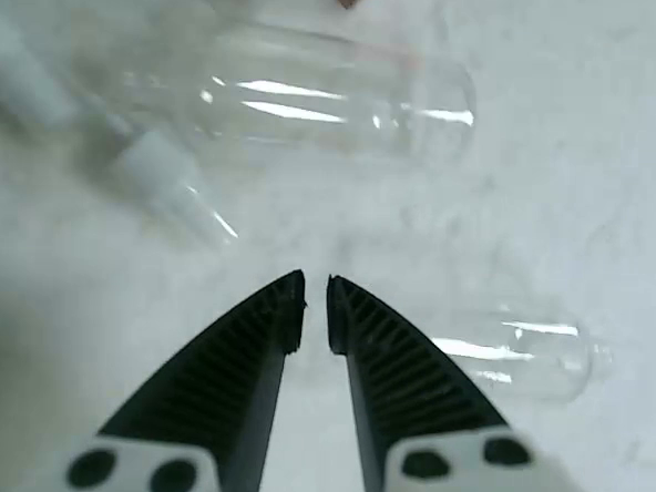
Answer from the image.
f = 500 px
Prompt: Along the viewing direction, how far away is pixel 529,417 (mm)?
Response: It's 250 mm away.

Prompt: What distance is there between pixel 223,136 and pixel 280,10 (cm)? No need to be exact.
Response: Somewhere around 6 cm.

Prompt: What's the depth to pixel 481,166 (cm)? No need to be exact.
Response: It's 24 cm away.

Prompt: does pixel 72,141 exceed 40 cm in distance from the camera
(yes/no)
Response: No.

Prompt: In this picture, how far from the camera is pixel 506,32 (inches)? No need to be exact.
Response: It's roughly 10 in from the lens.

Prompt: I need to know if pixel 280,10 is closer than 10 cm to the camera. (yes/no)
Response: No.

